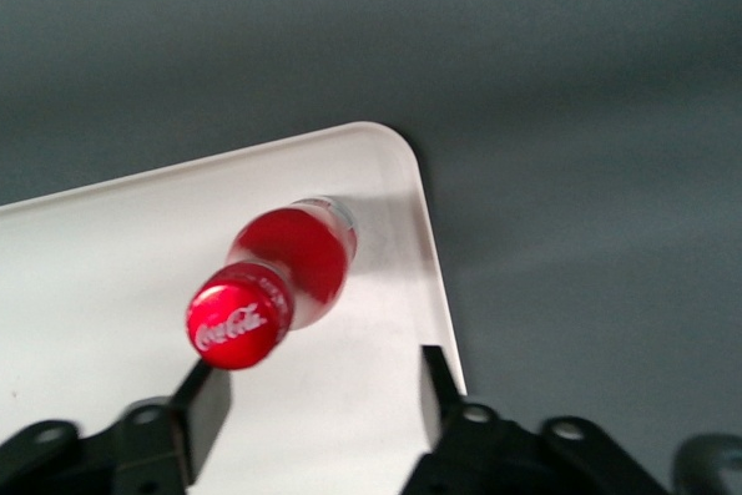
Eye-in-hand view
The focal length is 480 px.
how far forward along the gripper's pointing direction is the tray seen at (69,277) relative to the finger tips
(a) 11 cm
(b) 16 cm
b
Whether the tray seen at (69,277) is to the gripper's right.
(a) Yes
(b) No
b
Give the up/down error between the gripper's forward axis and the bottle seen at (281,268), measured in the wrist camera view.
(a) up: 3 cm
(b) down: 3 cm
a
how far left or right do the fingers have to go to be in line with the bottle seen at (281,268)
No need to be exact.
Left: 1 cm.
